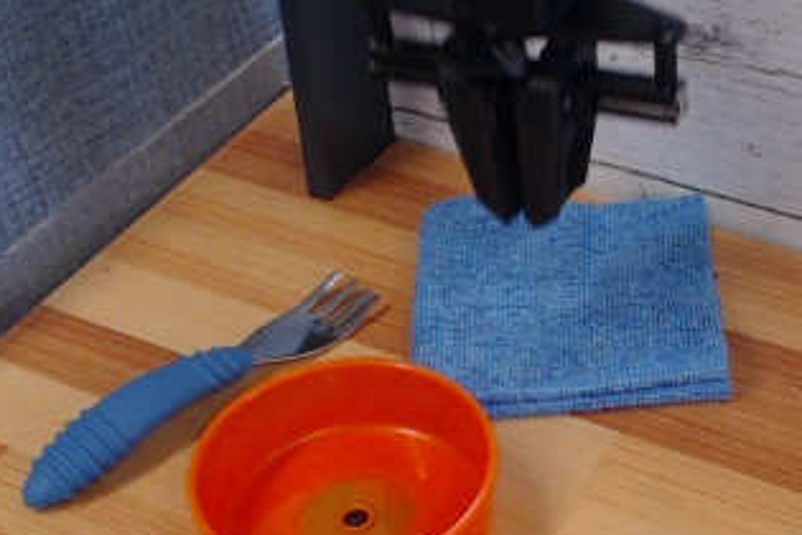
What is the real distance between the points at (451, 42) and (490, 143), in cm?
3.2
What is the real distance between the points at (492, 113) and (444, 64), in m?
0.022
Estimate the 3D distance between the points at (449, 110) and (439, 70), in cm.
1.3
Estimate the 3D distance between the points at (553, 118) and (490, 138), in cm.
2.8
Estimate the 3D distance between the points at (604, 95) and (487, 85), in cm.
3.6
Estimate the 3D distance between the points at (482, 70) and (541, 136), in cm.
2.6
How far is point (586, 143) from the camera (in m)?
0.481
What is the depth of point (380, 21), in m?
0.466
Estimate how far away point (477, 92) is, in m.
0.455
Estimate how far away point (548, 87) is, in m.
0.443
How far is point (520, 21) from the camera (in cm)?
43.5
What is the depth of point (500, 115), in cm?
47.7
